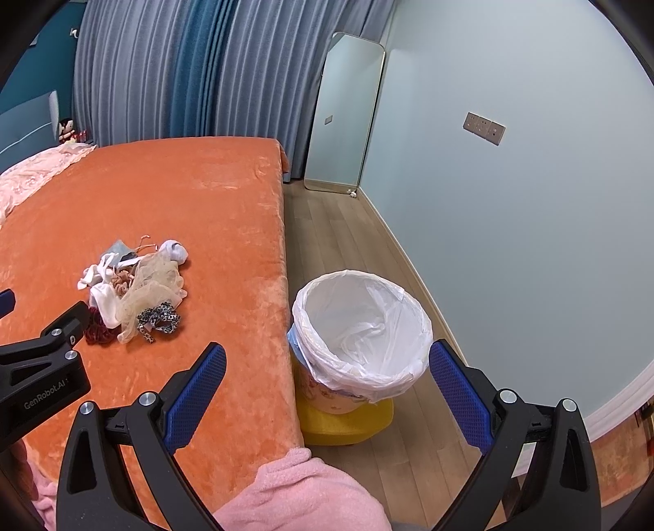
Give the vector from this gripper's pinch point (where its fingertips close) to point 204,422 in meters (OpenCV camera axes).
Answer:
(-0.167, 0.162, 0.139)

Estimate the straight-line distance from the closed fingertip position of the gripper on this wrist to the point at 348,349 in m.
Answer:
0.510

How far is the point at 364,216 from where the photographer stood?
1915mm

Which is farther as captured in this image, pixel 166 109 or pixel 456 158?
pixel 166 109

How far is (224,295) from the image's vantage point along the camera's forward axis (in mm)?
447

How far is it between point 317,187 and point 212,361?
85.79 inches

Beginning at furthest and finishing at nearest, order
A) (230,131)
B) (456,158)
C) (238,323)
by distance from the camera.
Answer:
(230,131) → (456,158) → (238,323)

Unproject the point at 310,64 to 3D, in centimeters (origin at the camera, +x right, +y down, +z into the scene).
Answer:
(-13.7, -160.9, 144.9)

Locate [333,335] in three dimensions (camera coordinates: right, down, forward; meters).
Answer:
(0.012, 0.153, 0.623)

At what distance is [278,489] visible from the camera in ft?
0.713

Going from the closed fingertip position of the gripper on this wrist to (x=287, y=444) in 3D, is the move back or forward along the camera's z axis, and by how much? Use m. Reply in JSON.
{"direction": "forward", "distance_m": 0.154}

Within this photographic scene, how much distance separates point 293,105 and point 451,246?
1573 mm

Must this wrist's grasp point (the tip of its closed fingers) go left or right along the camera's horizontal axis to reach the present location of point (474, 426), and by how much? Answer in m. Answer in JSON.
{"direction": "right", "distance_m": 0.050}

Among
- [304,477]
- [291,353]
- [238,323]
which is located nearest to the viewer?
[304,477]

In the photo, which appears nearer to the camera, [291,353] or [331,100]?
[291,353]

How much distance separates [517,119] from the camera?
63.9 centimetres

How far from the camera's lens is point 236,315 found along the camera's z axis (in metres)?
0.419

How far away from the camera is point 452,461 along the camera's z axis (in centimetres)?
66.6

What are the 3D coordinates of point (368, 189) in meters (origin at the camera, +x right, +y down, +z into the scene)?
(0.334, -0.709, 2.014)

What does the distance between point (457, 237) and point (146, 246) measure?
1185 mm

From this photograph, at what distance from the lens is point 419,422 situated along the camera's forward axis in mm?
789

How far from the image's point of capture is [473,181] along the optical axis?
938mm

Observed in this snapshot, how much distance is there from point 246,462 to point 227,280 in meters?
0.339

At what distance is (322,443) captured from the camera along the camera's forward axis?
555mm

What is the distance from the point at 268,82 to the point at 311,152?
728mm

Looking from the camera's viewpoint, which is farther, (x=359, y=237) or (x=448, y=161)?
(x=359, y=237)

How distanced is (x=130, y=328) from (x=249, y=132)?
1.927 meters
